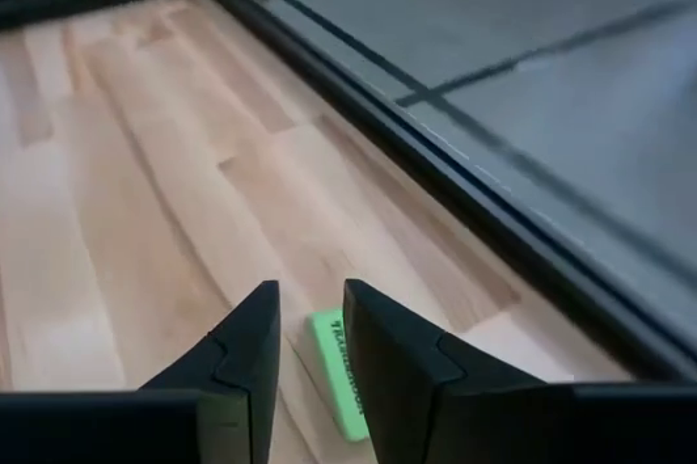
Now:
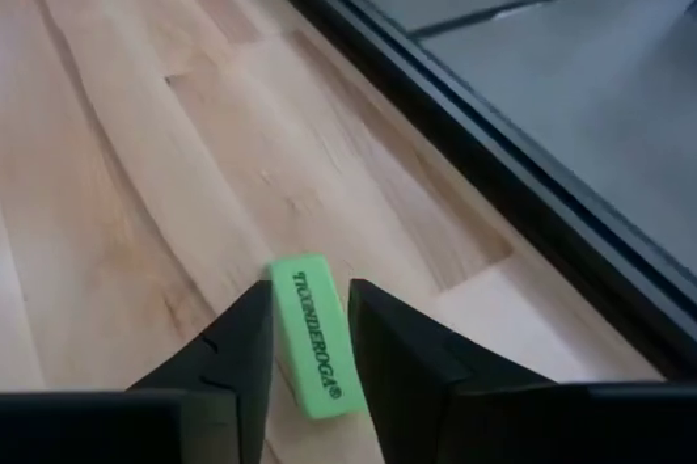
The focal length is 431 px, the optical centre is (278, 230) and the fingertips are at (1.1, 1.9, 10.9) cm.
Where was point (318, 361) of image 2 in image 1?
[354, 393]
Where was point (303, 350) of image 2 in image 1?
[342, 385]
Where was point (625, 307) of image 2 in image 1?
[625, 347]
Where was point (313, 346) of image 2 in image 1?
[350, 381]
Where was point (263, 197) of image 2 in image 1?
[303, 259]
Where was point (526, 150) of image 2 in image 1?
[523, 211]
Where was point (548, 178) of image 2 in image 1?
[544, 235]
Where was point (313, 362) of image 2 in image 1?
[351, 394]
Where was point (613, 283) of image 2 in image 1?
[612, 326]
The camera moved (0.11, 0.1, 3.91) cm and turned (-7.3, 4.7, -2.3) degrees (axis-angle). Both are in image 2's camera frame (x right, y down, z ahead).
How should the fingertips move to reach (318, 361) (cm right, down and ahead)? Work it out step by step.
In image 1: (354, 393)
Lens distortion: small
Corrected for the turn = (354, 393) rotated by (7.3, -4.7, 2.3) degrees = (311, 334)
Disparity in y = 334 - 361 = -27 px
Pixels from centre = 334 - 230 = 104 px
Depth = (focal length * move down - pixels from centre * move ahead) / disparity = (431 * 0.1 - 104 * 3.91) / (-27) = (43.1 - 406.64) / (-27) = -363.54 / (-27) = 13.5 cm
Right of the camera = (x - centre x) * depth / focal length = (318 - 278) * 13.5 / 431 = 1.3 cm
Down from the camera = (y - centre y) * depth / focal length = (361 - 230) * 13.5 / 431 = 4.1 cm
Offset = (right, down, depth) - fingertips = (1.3, 4.1, 13.5) - (1.1, 1.9, 10.9) = (0.2, 2.2, 2.6) cm
Between the fingers? no
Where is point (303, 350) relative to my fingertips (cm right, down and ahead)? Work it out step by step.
In image 1: (342, 385)
Lens distortion: small
Corrected for the turn = (342, 385) rotated by (7.3, -4.7, 2.3) degrees = (300, 326)
Disparity in y = 326 - 350 = -24 px
Pixels from centre = 326 - 230 = 96 px
Depth = (focal length * move down - pixels from centre * move ahead) / disparity = (431 * 0.1 - 96 * 3.91) / (-24) = (43.1 - 375.36) / (-24) = -332.26 / (-24) = 13.8 cm
Right of the camera = (x - centre x) * depth / focal length = (303 - 278) * 13.8 / 431 = 0.8 cm
Down from the camera = (y - centre y) * depth / focal length = (350 - 230) * 13.8 / 431 = 3.8 cm
Offset = (right, down, depth) - fingertips = (0.8, 3.8, 13.8) - (1.1, 1.9, 10.9) = (-0.3, 1.9, 2.9) cm
Between the fingers? no
